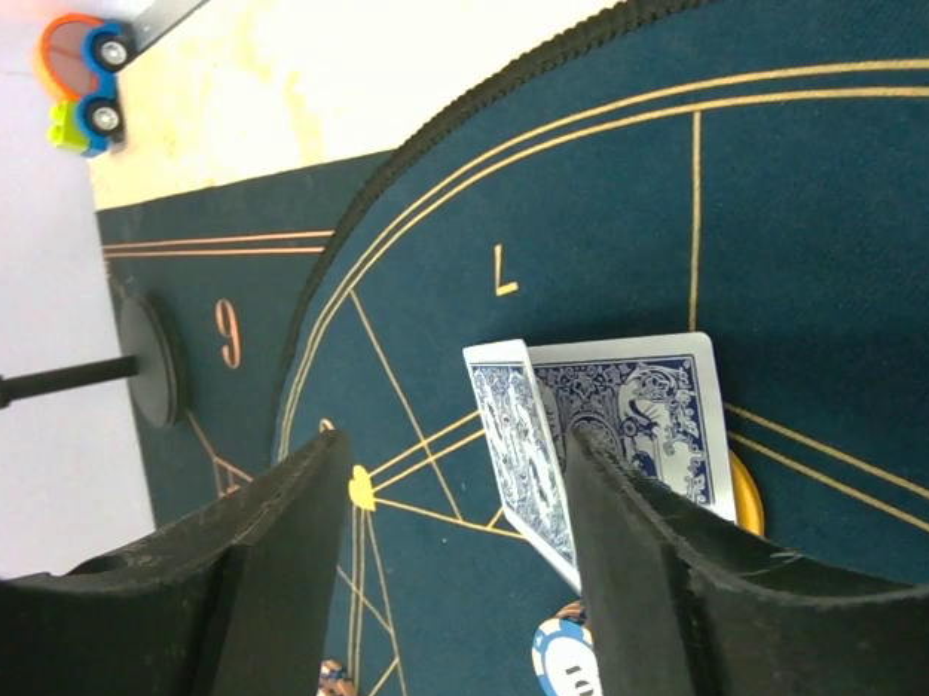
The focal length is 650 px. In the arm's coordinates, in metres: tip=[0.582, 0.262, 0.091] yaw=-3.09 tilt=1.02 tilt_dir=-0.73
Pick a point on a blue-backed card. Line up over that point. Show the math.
Blue-backed card: at (498, 365)
Spot straight below the gripper: (616, 431)
Error right in the picture ≈ -0.040 m
Error up in the picture ≈ 0.015 m
Picture right, in the arm's axes = (cos(yaw), sin(yaw)) = (cos(-3.09), sin(-3.09)) = (-0.999, -0.052)
Picture up, in the arm's axes = (-sin(yaw), cos(yaw)) = (0.052, -0.999)
Move = error right × picture right + error up × picture up = -0.040 × (-0.999, -0.052) + 0.015 × (0.052, -0.999) = (0.041, -0.013) m
Target = tip + move = (0.582, 0.262) + (0.041, -0.013) = (0.623, 0.249) m
Length of the move = √(0.041² + (-0.013)²) = 0.043 m
Already lined up (within 0.02 m)? 0.043 ≥ 0.02, so no
